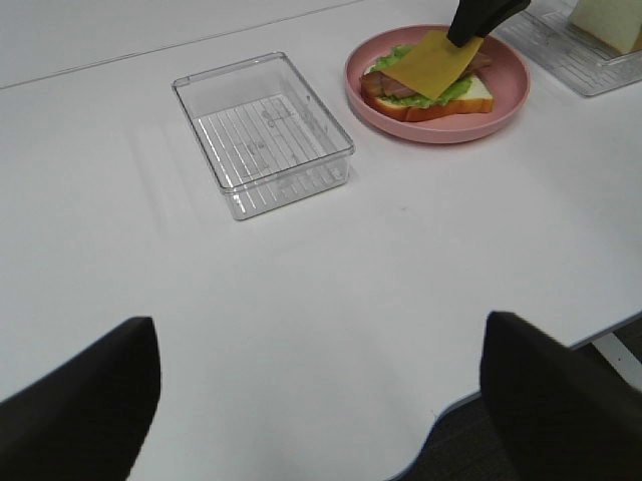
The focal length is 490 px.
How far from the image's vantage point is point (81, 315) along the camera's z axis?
16.21 inches

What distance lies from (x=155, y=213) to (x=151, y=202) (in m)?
0.016

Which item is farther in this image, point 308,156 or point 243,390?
point 308,156

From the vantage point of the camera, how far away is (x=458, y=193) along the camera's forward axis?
19.24 inches

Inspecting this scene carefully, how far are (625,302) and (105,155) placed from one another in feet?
1.693

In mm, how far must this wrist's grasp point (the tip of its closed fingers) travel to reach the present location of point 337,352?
272

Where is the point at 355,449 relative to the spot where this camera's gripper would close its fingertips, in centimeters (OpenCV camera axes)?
(2.5, 12.4, 21.6)

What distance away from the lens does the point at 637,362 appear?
1.078 meters

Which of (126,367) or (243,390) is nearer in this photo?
(126,367)

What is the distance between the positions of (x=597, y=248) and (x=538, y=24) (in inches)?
13.95

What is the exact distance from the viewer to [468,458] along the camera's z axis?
100.2 cm

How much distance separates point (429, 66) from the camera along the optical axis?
1.797ft

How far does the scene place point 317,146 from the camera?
54.0 cm

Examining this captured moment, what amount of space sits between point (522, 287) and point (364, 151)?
0.694ft

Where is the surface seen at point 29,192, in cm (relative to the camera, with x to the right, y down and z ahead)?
(-29.3, -2.6, 50.6)

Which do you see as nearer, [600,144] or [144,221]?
[144,221]

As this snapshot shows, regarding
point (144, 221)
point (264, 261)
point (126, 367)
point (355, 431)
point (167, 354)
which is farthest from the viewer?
point (144, 221)

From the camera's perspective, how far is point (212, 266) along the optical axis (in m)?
0.440

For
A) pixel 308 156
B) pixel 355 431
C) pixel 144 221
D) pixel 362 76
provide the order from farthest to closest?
pixel 362 76 → pixel 308 156 → pixel 144 221 → pixel 355 431

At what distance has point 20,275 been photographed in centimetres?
44.0

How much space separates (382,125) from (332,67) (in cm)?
14.8

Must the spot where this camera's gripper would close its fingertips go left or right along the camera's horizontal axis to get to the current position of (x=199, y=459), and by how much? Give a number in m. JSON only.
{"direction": "left", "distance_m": 0.081}

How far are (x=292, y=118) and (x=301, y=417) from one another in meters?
0.339

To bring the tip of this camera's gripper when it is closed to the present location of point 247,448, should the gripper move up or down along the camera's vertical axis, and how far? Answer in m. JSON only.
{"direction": "down", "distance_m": 0.125}

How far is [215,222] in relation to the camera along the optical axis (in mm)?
473

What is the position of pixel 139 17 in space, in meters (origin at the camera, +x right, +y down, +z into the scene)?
(-0.265, -0.298, 0.739)

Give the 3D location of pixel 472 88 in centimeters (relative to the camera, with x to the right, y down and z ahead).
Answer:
(17.2, -14.6, 55.8)
